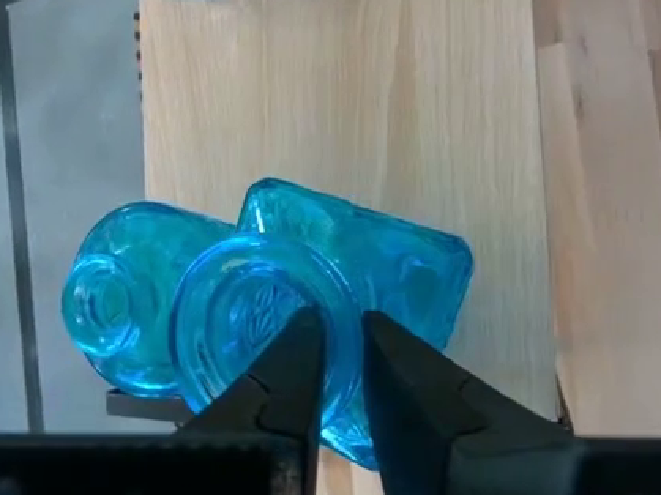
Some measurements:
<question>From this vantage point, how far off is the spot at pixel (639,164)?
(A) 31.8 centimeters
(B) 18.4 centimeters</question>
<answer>(A)</answer>
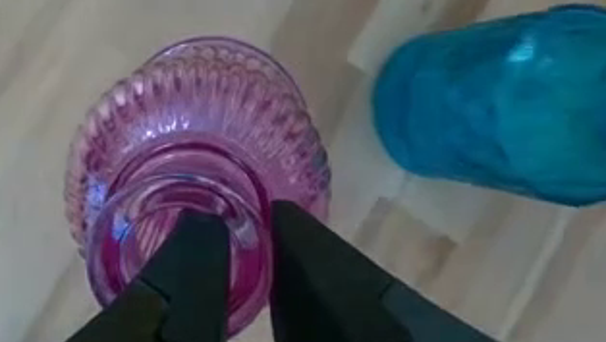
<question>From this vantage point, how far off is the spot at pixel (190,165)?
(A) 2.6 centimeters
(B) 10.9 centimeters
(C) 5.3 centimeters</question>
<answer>(B)</answer>
